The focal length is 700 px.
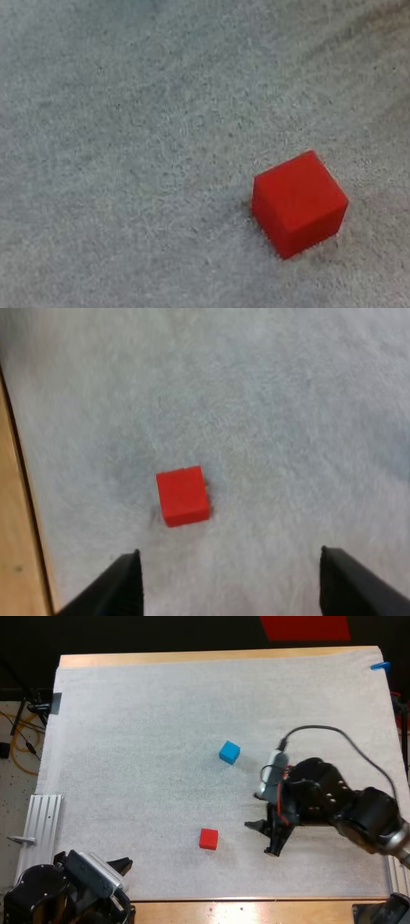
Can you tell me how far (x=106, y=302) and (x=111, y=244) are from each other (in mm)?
36

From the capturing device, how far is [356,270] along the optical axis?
40.6 cm

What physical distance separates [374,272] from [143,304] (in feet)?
0.444

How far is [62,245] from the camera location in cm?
41.5

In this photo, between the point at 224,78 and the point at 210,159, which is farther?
the point at 224,78

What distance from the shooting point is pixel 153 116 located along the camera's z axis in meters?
0.462

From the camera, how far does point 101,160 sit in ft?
1.458

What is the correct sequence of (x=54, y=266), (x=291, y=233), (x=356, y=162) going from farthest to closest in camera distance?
(x=356, y=162) → (x=54, y=266) → (x=291, y=233)

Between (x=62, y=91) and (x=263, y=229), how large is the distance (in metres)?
0.165

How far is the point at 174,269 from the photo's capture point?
16.02 inches

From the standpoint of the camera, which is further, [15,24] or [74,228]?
[15,24]

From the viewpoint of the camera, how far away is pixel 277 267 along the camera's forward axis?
407 millimetres

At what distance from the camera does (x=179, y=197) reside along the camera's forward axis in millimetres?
431

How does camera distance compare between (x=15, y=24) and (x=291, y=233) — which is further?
(x=15, y=24)

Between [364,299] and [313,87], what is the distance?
15.1cm

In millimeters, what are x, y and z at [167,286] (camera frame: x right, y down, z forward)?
(-21, 77, 402)

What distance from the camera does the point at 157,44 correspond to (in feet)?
1.617

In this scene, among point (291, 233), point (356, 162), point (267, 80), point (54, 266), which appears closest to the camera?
point (291, 233)

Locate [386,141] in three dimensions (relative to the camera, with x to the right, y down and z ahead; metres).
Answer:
(0.118, -0.008, 0.451)

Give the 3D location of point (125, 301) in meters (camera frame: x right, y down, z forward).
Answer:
(-0.045, 0.084, 0.397)

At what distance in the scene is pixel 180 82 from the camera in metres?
0.475

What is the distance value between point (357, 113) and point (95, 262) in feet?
0.645

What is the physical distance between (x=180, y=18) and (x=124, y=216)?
0.160 metres
